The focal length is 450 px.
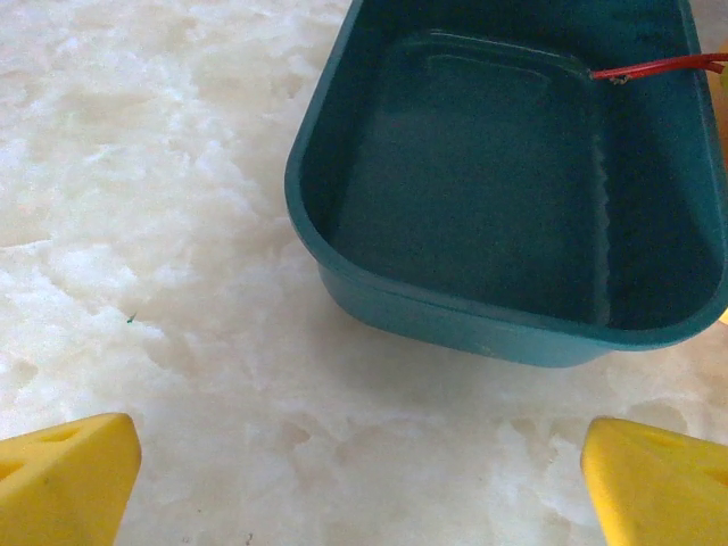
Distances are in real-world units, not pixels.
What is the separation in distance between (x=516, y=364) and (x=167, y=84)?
0.261m

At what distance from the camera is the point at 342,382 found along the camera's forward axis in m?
0.195

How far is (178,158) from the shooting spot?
0.823 ft

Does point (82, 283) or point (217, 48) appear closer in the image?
point (82, 283)

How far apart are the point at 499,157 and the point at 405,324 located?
13.2cm

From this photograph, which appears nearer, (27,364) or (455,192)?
(27,364)

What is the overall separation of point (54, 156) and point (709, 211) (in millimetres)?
317

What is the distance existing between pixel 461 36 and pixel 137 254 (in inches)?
9.68

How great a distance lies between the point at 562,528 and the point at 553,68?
267mm

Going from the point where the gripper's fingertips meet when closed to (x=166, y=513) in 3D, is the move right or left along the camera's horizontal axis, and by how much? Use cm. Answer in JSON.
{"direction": "left", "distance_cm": 7.3}

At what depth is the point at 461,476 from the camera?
17.8 centimetres

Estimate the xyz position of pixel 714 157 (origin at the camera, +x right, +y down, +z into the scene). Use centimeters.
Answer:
(14.1, -4.7, 17.4)

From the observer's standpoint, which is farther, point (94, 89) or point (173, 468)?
point (94, 89)

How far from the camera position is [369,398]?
0.192 metres

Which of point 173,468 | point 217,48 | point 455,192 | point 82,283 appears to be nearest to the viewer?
point 173,468

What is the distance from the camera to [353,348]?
20.2 cm

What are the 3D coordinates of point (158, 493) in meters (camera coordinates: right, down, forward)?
(-0.077, 0.084, 0.172)

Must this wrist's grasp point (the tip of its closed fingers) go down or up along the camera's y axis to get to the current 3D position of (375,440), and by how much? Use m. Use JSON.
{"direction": "down", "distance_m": 0.033}

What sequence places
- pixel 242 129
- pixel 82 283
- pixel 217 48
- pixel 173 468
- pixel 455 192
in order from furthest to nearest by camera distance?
pixel 217 48
pixel 242 129
pixel 455 192
pixel 82 283
pixel 173 468

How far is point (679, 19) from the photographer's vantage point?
0.221 m

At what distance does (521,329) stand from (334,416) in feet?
0.287

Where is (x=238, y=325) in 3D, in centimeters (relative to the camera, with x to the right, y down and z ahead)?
(-5.4, 2.2, 20.5)

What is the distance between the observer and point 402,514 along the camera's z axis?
171mm

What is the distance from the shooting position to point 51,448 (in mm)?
74

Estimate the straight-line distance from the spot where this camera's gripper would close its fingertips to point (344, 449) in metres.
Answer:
0.095

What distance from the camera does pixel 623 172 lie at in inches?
9.27

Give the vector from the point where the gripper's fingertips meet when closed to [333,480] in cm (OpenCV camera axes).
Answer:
(-1.0, 4.6, 8.2)
